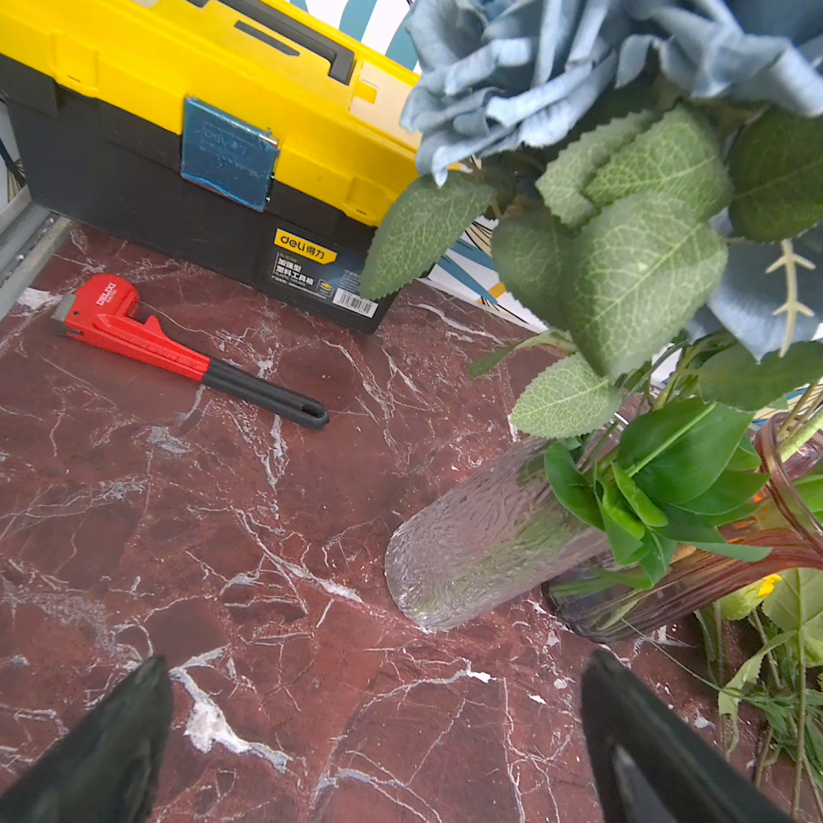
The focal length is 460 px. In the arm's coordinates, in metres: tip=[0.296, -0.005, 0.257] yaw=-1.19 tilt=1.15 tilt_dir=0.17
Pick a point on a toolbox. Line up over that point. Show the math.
Toolbox: pixel (207, 129)
Spot straight below the gripper: (205, 734)
Gap right in the image ≈ -0.090 m
Gap up in the image ≈ 0.325 m
Image right, in the arm's axes = (cos(yaw), sin(yaw)) = (cos(-1.19), sin(-1.19)) = (0.372, -0.928)
Image up, in the arm's axes = (-sin(yaw), cos(yaw)) = (0.928, 0.372)
Move = gap right * image right + gap up * image up = -0.090 * (0.372, -0.928) + 0.325 * (0.928, 0.372) = (0.268, 0.204) m
Target = tip + move = (0.296, -0.005) + (0.268, 0.204) = (0.564, 0.199) m
Length of the move = sqrt(0.268^2 + 0.204^2) = 0.337 m
Already lined up (within 0.02 m)? 0.337 >= 0.02, so no
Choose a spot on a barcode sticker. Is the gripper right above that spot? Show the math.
Barcode sticker: pixel (344, 298)
Spot straight below the gripper: (205, 734)
Gap right in the image ≈ 0.052 m
Gap up in the image ≈ 0.330 m
Image right, in the arm's axes = (cos(yaw), sin(yaw)) = (cos(-1.19), sin(-1.19)) = (0.372, -0.928)
Image up, in the arm's axes = (-sin(yaw), cos(yaw)) = (0.928, 0.372)
Move = gap right * image right + gap up * image up = 0.052 * (0.372, -0.928) + 0.330 * (0.928, 0.372) = (0.326, 0.075) m
Target = tip + move = (0.296, -0.005) + (0.326, 0.075) = (0.622, 0.070) m
Length of the move = sqrt(0.326^2 + 0.075^2) = 0.335 m
Lined up (within 0.02 m)? 0.335 >= 0.02, so no
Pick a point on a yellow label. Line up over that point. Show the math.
Yellow label: pixel (284, 238)
Spot straight below the gripper: (205, 734)
Gap right in the image ≈ -0.017 m (measured in the arm's xy plane; from this camera angle, the point appears right of the landing spot)
Gap up in the image ≈ 0.333 m
Image right, in the arm's axes = (cos(yaw), sin(yaw)) = (cos(-1.19), sin(-1.19)) = (0.372, -0.928)
Image up, in the arm's axes = (-sin(yaw), cos(yaw)) = (0.928, 0.372)
Move = gap right * image right + gap up * image up = -0.017 * (0.372, -0.928) + 0.333 * (0.928, 0.372) = (0.303, 0.140) m
Target = tip + move = (0.296, -0.005) + (0.303, 0.140) = (0.599, 0.135) m
Length of the move = sqrt(0.303^2 + 0.140^2) = 0.334 m
Already lined up (within 0.02 m)? 0.334 >= 0.02, so no
